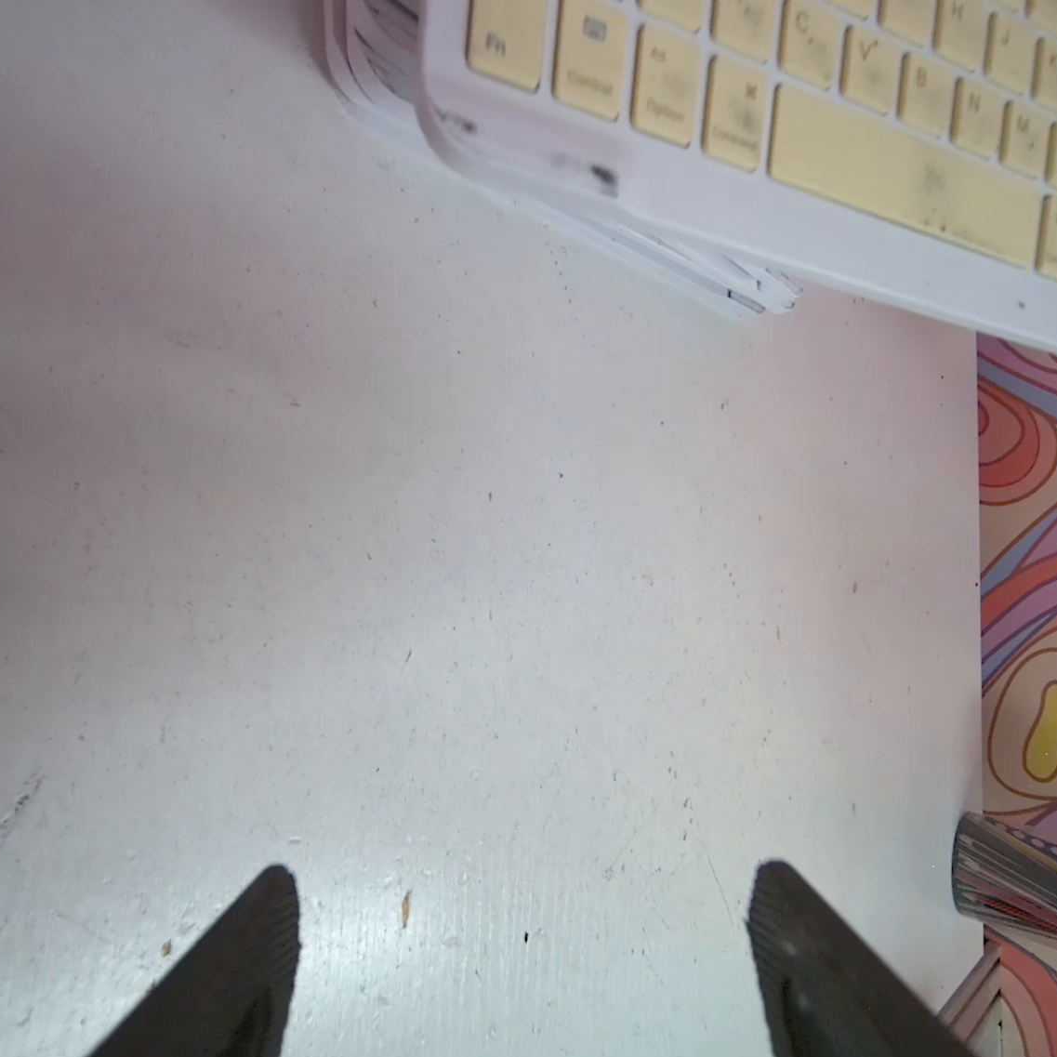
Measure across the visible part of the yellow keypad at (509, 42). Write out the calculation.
True size ≈ 1.4 cm
Opposite edges: (468, 39), (543, 46)
Apparent size = √((543 − 468)² + (46 − 39)²) = 75 px
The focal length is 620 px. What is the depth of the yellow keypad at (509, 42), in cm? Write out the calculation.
Depth = focal length × true size ÷ apparent size = 620 × 1.4 ÷ 75 = 11.6 cm
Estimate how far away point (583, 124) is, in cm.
11.7
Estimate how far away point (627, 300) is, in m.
0.267
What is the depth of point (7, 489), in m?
0.130
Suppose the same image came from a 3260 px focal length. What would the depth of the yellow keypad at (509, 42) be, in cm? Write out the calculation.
Depth = focal length × true size ÷ apparent size = 3260 × 1.4 ÷ 75 = 60.9 cm
